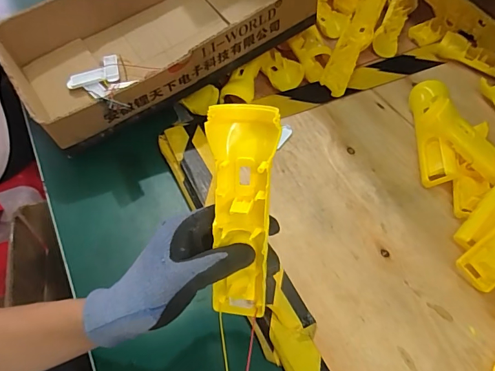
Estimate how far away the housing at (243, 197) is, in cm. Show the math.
Edges: (243, 103), (243, 315)
Actual size ≈ 16.0 cm
Size in pixels = 315 - 103 = 212 px
Focal length ≈ 390 px
Depth = focal length · actual size / size in pixels = 390 · 16.0 / 212 = 29.4 cm
